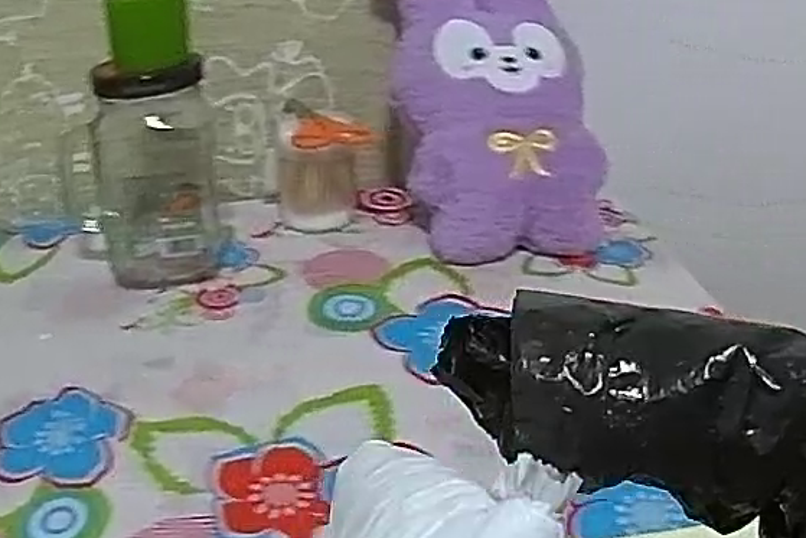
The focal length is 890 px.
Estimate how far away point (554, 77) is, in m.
0.570
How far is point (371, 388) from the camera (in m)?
0.459
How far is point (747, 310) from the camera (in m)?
0.838
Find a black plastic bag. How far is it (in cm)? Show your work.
Pixel: (741, 420)
Opposite edges: (684, 508), (736, 320)
Apparent size = sqrt((736 - 684)^2 + (508 - 320)^2) = 195 px
Real size: about 2.6 cm
Depth = focal length * real size / apparent size = 890 * 2.6 / 195 = 11.9 cm
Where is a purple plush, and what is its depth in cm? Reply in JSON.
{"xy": [509, 166], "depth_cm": 55.4}
